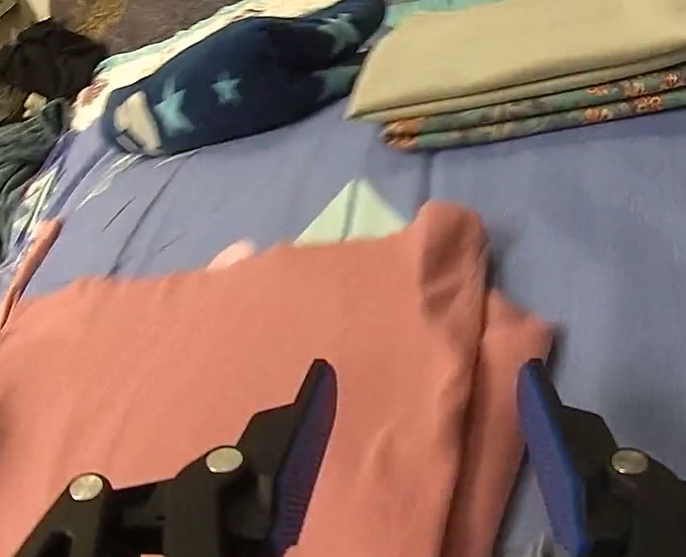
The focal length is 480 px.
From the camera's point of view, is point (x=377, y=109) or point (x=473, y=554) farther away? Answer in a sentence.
Ranking point (x=473, y=554) and point (x=377, y=109) by depth, the farther comes out as point (x=377, y=109).
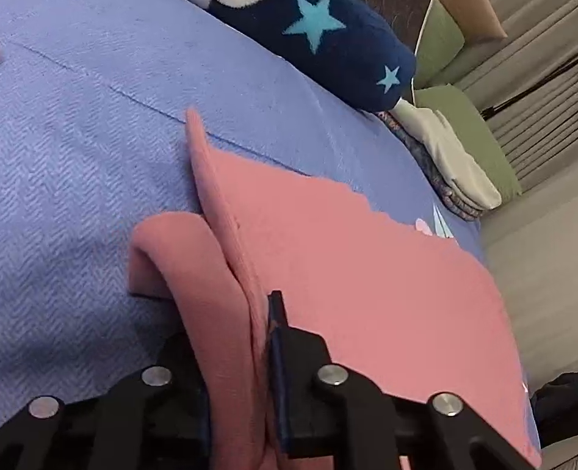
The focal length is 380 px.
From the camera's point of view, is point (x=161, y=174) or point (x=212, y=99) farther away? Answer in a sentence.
Ranking point (x=212, y=99) and point (x=161, y=174) by depth, the farther comes out as point (x=212, y=99).
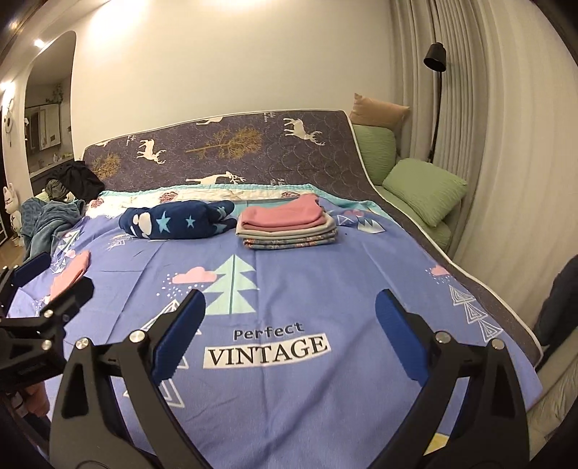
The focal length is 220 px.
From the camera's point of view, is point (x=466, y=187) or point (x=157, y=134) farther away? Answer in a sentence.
Ranking point (x=157, y=134) and point (x=466, y=187) by depth, the farther comes out as point (x=157, y=134).
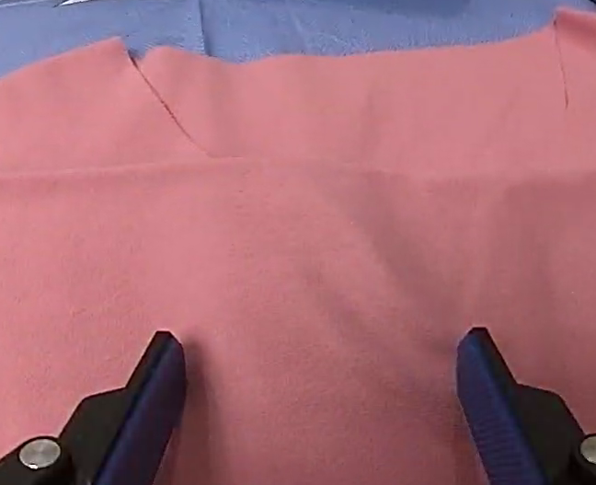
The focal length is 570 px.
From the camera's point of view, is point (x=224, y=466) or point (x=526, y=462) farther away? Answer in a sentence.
Ranking point (x=526, y=462) and point (x=224, y=466) by depth, the farther comes out as point (x=224, y=466).
